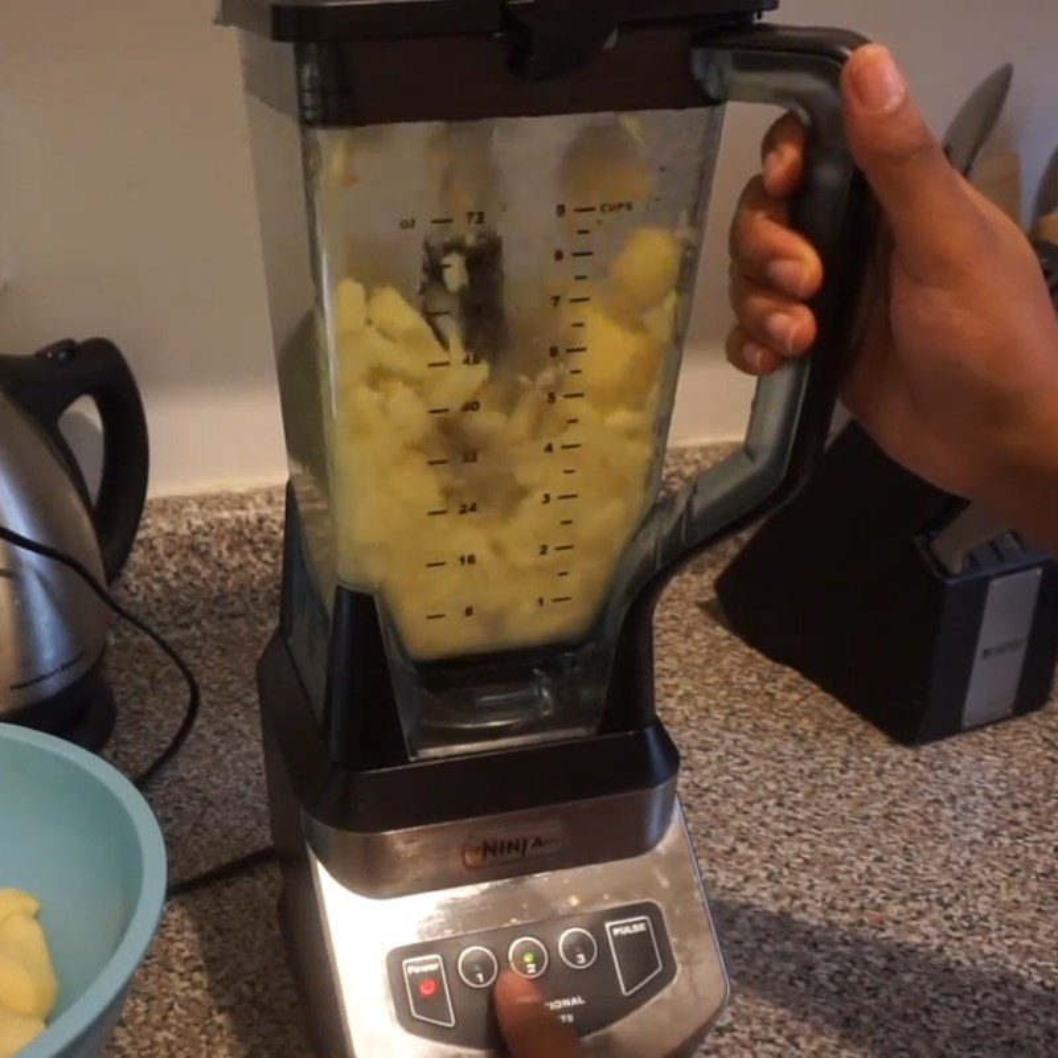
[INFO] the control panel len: 12 cm
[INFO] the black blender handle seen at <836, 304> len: 19 cm
